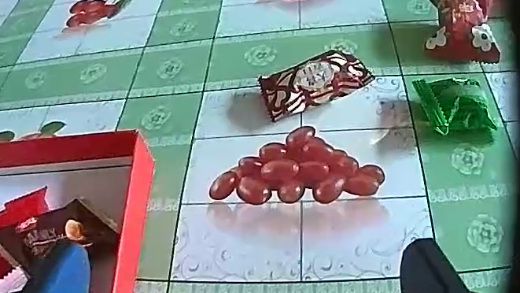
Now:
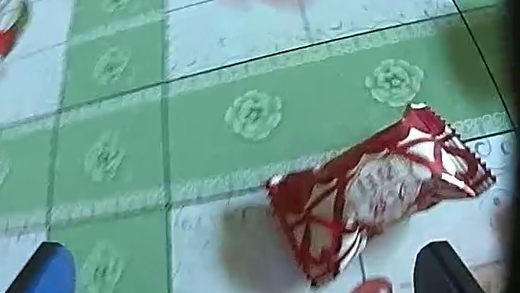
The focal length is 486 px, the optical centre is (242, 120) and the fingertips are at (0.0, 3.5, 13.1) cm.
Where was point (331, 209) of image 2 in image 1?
[288, 82]
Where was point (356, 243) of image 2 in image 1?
[299, 99]
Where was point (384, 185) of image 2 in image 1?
[315, 71]
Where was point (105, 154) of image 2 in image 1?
[170, 67]
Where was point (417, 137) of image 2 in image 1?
[337, 56]
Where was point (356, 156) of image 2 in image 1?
[305, 62]
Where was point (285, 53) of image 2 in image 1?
[284, 31]
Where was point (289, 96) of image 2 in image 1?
[281, 49]
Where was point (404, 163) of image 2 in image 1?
[327, 64]
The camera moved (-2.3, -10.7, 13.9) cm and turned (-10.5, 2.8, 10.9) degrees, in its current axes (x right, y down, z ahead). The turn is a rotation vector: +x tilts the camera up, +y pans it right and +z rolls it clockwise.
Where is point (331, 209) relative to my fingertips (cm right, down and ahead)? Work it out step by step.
In image 1: (288, 82)
Lens distortion: small
With the camera's turn undone = (288, 82) rotated by (10.5, -2.8, -10.9) degrees = (248, -15)
Shift in y = -15 - 209 = -224 px
Pixels from centre = -15 - 120 = -135 px
Depth = (focal length · move down - pixels from centre · move ahead) / shift = (486 · (-10.7) - (-135) · 13.9) / (-224) = (-5200.2 - (-1876.5)) / (-224) = -3323.7 / (-224) = 14.8 cm
Right of the camera = (x - centre x) · depth / focal length = (331 - 242) · 14.8 / 486 = 2.7 cm
Down from the camera = (y - centre y) · depth / focal length = (209 - 120) · 14.8 / 486 = 2.7 cm
Offset = (right, down, depth) - fingertips = (2.7, 2.7, 14.8) - (0.0, 3.5, 13.1) = (2.7, -0.8, 1.7) cm
If I closed now, would that point be between the fingertips? no
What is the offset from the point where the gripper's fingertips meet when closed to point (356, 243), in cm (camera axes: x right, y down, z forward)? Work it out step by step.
In image 1: (299, 99)
Lens distortion: small
With the camera's turn undone = (299, 99) rotated by (10.5, -2.8, -10.9) degrees = (263, 0)
Shift in y = 0 - 243 = -243 px
Pixels from centre = 0 - 120 = -120 px
Depth = (focal length · move down - pixels from centre · move ahead) / shift = (486 · (-10.7) - (-120) · 13.9) / (-243) = (-5200.2 - (-1668)) / (-243) = -3532.2 / (-243) = 14.5 cm
Right of the camera ≈ 3.6 cm
Down from the camera ≈ 3.8 cm
Offset = (right, down, depth) - fingertips = (3.6, 3.8, 14.5) - (0.0, 3.5, 13.1) = (3.6, 0.3, 1.4) cm
If I closed now, would that point be between the fingertips? maybe
